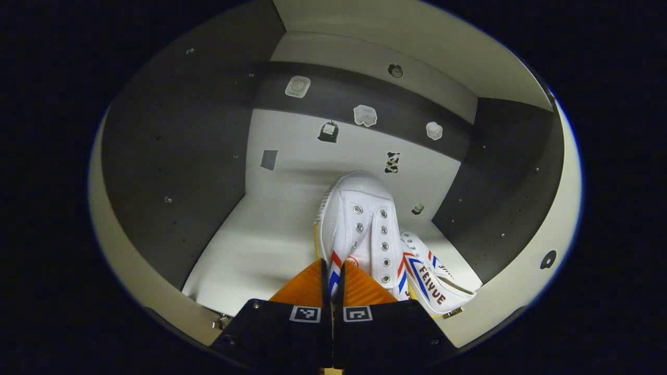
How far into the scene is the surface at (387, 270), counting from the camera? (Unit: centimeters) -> 13.8
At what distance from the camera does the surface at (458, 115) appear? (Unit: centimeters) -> 26.1
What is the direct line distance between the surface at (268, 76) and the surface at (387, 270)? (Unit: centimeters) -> 36.1
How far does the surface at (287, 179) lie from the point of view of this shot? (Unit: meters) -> 0.330
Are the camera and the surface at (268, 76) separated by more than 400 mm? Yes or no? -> no
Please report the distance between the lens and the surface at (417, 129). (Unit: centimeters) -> 28.2
